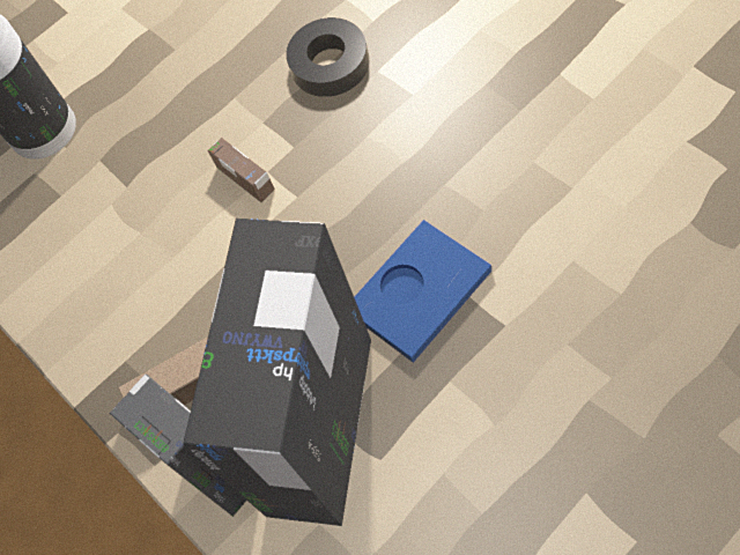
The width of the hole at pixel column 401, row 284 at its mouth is 32mm.
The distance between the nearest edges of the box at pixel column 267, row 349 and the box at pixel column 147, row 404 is 7mm.
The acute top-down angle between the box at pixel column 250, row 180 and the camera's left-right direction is 43°.
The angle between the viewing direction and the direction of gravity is 28°.
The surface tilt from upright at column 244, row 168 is 89°.
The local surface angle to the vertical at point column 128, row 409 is 90°.
